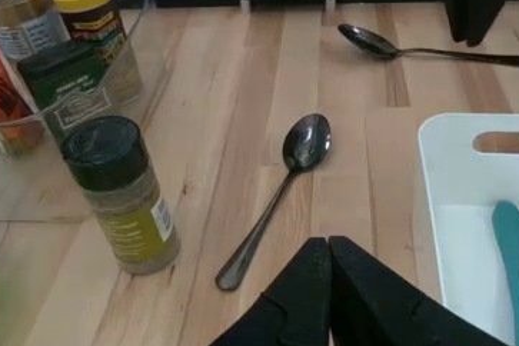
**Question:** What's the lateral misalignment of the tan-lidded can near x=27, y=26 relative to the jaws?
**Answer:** 24 centimeters left

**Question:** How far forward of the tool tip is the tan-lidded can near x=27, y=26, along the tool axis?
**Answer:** 32 centimeters

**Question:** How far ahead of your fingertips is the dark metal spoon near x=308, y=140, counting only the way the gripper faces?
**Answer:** 27 centimeters

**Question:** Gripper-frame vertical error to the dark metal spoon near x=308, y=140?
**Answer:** 5 centimeters down

